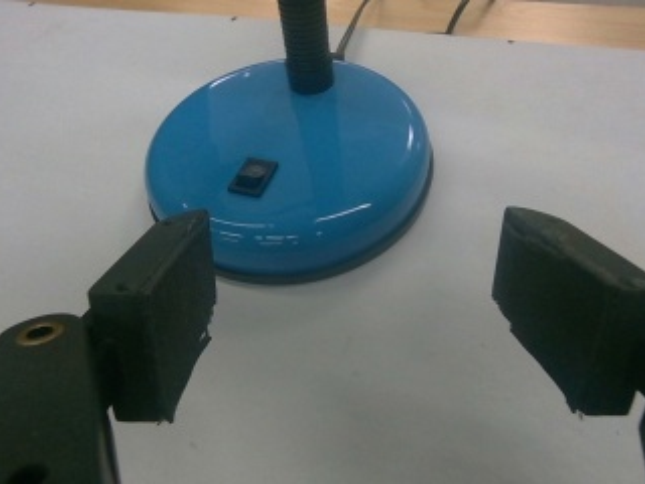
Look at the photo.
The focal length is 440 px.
<question>The spot at pixel (327,299) or the spot at pixel (265,128): which one is farther away from the camera?</question>
<answer>spot at pixel (265,128)</answer>
<question>Where along the depth axis is the spot at pixel (164,454), counting from the camera (millimeters)? Number only.</question>
<answer>150</answer>
<question>What is the depth value of the black switch at (252,176) (millimeters)? Number only.</question>
<answer>188</answer>
<question>i need the depth for the spot at pixel (57,105)
Use millimeters. Number only.</question>
<answer>286</answer>
